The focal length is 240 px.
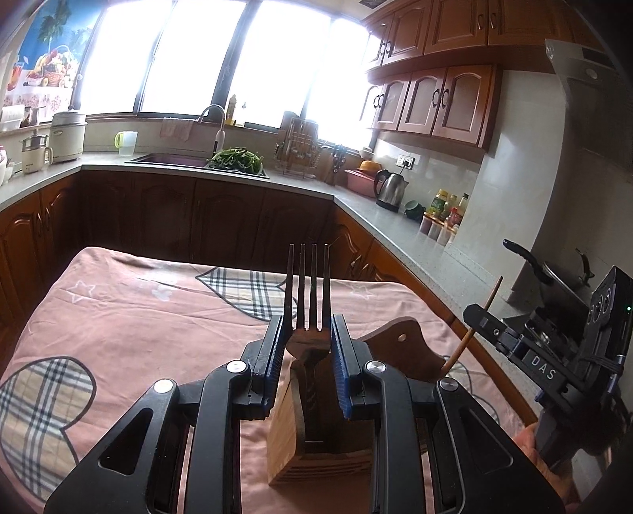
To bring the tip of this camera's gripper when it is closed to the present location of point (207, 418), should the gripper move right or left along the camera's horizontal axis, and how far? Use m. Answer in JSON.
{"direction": "left", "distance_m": 0.027}

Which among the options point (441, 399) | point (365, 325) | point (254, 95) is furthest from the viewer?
point (254, 95)

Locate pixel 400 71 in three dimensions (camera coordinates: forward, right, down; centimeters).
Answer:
(107.3, 58.1, -114.0)

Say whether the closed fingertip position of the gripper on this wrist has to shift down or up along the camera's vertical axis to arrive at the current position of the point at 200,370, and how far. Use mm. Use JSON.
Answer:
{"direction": "down", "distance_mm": 102}

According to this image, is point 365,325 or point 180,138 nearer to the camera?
point 365,325

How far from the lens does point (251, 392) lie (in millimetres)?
72

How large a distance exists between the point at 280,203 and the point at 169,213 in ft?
1.895

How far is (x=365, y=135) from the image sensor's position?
1846 millimetres

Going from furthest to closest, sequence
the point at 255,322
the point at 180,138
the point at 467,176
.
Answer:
the point at 180,138 > the point at 467,176 > the point at 255,322

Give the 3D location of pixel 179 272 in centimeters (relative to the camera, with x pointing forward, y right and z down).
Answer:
(42.3, -23.9, 2.4)

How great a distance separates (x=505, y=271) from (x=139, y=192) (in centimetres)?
159.8

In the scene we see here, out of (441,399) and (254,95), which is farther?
(254,95)

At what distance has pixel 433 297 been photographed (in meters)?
0.582

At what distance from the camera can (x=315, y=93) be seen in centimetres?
162.4

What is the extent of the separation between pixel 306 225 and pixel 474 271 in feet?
2.825

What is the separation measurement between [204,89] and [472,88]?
68.43 inches

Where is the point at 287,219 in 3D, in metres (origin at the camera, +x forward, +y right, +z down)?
(1.268, -0.087, -0.210)

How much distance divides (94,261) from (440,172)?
1.576 metres

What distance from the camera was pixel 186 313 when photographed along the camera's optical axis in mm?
339

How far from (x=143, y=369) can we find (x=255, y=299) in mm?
232

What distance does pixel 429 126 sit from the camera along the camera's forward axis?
36.72 inches

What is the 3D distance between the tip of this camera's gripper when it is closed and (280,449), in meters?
0.107

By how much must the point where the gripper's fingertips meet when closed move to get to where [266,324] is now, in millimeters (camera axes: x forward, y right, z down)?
(242, -60, 68)

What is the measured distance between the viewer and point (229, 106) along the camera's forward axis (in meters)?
1.369

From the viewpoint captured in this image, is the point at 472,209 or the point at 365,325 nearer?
the point at 365,325

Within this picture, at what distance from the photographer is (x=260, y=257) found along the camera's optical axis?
1.344 m

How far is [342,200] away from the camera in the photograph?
1206mm
